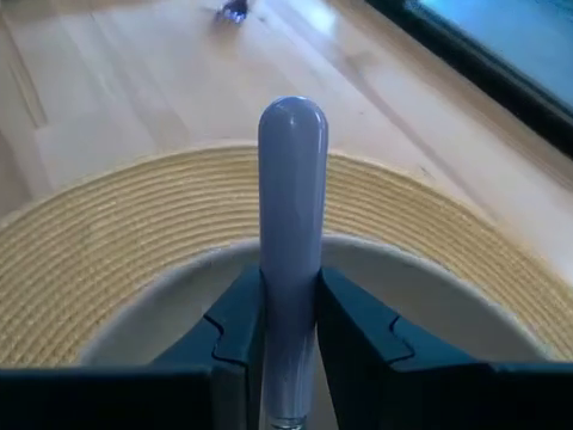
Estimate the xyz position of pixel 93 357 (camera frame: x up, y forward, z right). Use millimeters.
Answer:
(-38, 100, -52)

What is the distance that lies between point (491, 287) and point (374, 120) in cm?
13.8

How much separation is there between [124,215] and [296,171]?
0.149m

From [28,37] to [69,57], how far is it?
0.141ft

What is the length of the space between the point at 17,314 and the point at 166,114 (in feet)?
0.500

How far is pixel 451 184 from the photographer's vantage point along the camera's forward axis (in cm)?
26.2

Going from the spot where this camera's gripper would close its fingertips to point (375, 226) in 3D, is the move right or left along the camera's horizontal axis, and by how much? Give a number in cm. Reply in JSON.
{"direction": "right", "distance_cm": 4.9}

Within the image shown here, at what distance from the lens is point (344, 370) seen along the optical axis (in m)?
0.077

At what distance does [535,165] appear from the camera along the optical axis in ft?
0.939

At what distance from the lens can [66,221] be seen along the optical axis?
0.199 m

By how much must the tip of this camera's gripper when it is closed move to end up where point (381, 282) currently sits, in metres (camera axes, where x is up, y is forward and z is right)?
(-0.004, 0.021, 0.029)

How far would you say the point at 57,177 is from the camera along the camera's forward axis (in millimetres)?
216

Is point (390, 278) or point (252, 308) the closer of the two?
point (252, 308)

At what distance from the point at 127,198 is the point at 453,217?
0.192 meters

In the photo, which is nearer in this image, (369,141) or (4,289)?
(4,289)

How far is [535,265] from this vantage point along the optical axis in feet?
0.757

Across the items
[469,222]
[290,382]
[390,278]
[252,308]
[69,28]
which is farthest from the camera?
[69,28]

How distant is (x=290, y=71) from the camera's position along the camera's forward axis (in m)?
0.308

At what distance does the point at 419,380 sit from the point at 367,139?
24.0cm

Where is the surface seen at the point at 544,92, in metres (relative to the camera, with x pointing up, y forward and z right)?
(0.097, 0.320, 0.204)

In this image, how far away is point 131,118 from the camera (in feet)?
0.826

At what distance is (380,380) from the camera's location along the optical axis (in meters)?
0.062

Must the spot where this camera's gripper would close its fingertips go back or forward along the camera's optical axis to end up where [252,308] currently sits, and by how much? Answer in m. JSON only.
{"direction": "back", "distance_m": 0.032}

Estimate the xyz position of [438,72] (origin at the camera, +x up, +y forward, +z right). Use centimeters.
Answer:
(12.1, 33.8, 12.9)

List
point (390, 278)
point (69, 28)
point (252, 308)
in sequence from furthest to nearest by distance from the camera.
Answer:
point (69, 28), point (390, 278), point (252, 308)

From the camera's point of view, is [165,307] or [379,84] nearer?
[165,307]

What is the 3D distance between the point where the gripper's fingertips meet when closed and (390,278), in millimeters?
38
